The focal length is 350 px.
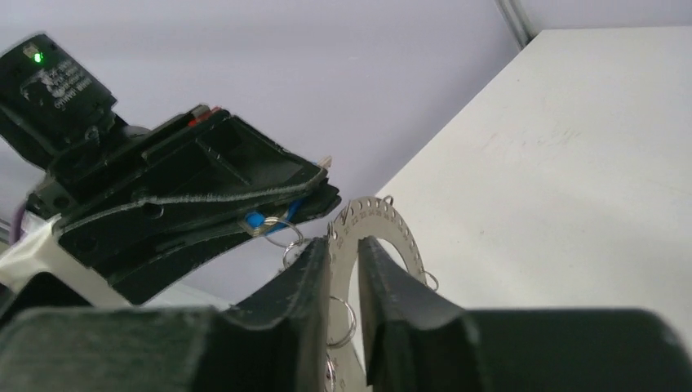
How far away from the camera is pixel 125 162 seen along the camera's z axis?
18.3 centimetres

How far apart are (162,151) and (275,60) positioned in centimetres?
56.3

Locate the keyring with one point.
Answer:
(383, 224)

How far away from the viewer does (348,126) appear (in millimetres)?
780

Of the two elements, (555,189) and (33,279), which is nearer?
(33,279)

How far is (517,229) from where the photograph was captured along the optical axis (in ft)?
1.641

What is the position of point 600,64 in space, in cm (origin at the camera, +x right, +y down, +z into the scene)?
(42.4, -22.5, 58.4)

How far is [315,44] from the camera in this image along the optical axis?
692mm

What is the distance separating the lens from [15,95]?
191mm

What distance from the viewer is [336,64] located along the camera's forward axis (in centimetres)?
72.0

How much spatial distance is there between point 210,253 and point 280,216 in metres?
0.050

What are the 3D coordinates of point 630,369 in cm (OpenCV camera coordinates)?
(2.4, 1.5, 3.0)

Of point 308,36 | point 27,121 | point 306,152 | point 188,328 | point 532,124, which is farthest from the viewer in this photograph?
point 306,152

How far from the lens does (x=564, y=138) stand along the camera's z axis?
21.39 inches

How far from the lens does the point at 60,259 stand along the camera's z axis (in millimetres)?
174

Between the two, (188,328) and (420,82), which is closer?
(188,328)

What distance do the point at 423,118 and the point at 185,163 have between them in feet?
2.333

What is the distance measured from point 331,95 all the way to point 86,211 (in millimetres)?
628
